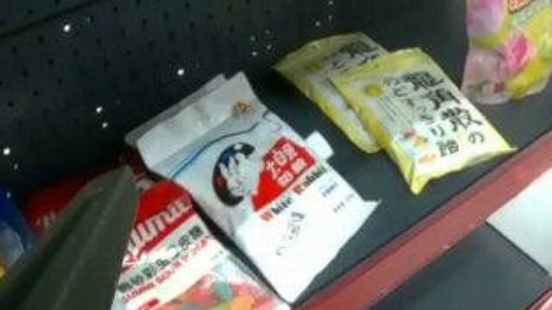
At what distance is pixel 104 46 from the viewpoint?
0.59 metres

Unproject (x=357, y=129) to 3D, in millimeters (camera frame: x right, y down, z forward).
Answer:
(90, -26, 630)

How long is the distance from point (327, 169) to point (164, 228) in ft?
0.54

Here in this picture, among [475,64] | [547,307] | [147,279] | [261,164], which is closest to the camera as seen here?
[147,279]

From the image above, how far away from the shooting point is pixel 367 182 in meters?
0.59

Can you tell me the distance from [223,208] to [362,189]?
147mm

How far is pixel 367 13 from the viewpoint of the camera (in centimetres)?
78.0

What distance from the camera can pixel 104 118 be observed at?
62.9 cm

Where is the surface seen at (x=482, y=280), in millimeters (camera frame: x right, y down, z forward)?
(339, 208, 899)

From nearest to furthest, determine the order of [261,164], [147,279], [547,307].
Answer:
1. [147,279]
2. [261,164]
3. [547,307]

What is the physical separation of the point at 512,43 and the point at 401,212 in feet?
0.75

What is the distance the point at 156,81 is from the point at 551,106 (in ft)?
1.47

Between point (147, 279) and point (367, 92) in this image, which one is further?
point (367, 92)

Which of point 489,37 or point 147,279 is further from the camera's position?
point 489,37

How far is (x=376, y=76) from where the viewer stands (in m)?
0.67

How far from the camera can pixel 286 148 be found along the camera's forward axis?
0.57 metres

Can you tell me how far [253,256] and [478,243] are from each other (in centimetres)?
57.3

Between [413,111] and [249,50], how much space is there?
0.686 feet

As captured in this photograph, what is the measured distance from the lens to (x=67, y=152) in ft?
2.03

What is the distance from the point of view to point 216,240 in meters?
0.50

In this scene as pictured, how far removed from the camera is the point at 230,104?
1.991 feet

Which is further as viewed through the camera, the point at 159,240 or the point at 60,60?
the point at 60,60

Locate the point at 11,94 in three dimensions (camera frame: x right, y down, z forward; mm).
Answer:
(-244, -54, 558)
